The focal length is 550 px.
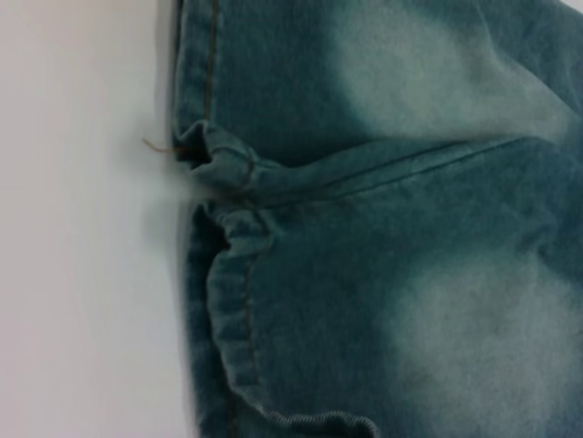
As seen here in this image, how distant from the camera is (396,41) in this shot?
296mm

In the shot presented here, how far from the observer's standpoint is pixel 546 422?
0.302 meters

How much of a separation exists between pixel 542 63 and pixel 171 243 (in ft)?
1.002

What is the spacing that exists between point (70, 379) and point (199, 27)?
0.450ft

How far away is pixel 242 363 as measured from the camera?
20.4 cm

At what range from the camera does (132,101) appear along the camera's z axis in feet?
0.662

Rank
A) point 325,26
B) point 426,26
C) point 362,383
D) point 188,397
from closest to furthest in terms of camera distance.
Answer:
point 188,397 → point 362,383 → point 325,26 → point 426,26

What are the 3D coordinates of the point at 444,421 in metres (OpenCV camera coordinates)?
(0.073, 0.092, 0.258)

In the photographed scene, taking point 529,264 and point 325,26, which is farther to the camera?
point 529,264

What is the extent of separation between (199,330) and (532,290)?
0.209m

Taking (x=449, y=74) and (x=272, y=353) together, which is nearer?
(x=272, y=353)

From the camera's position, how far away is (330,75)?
0.262m

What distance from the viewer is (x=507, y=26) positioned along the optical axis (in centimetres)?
37.0

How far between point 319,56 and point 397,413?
16.5 centimetres

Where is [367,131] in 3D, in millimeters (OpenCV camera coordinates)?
(40, -44, 269)

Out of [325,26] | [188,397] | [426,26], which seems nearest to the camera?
[188,397]

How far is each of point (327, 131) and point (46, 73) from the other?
4.70 inches

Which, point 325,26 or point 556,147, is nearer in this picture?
point 325,26

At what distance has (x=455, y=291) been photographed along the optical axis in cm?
28.1

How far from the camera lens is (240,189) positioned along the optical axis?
197 mm

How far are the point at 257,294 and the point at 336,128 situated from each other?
9.1 centimetres

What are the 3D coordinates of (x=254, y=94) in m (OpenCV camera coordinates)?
(-0.013, -0.053, 0.232)

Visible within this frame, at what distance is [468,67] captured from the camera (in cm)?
32.9
